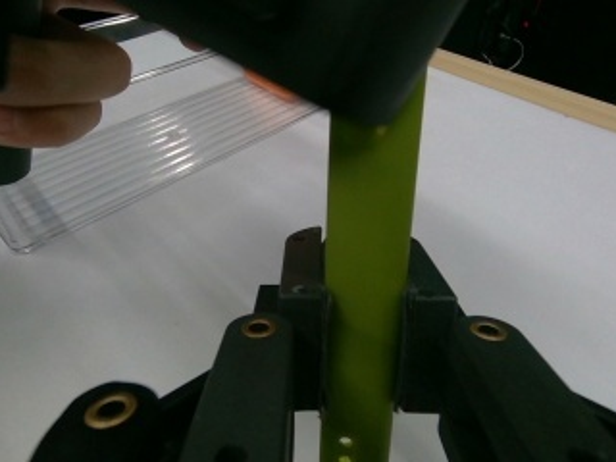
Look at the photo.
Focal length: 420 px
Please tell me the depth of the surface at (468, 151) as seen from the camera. Approx. 30.0 centimetres.
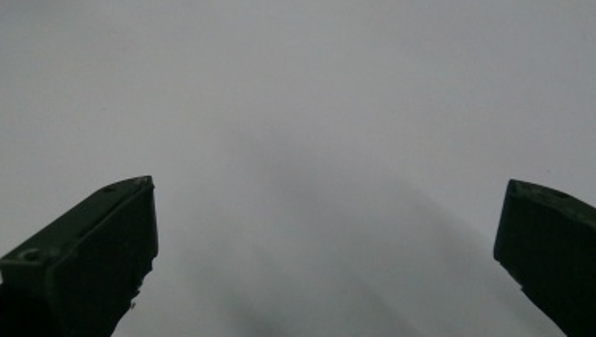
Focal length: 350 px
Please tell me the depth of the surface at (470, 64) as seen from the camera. Approx. 21.0 centimetres.
